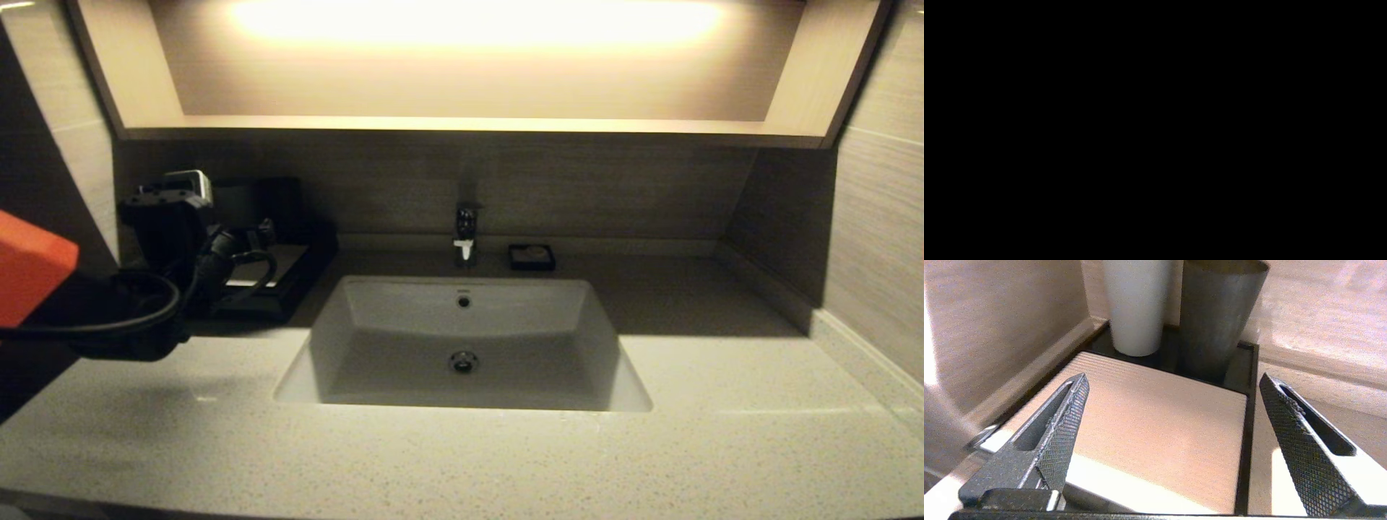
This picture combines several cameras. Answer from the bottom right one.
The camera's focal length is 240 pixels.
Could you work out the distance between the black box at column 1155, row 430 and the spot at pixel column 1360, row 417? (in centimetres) Straight line: 31.2 centimetres.
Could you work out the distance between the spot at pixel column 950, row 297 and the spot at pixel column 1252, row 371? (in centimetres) Straight line: 30.8 centimetres.
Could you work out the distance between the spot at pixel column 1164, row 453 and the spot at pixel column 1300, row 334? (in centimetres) Straight line: 25.8 centimetres.
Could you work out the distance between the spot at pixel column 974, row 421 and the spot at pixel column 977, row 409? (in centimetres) Straight line: 1.2 centimetres.
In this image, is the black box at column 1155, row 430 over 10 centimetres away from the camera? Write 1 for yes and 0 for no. 1
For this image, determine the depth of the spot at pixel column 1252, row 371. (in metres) 0.291 metres from the camera.
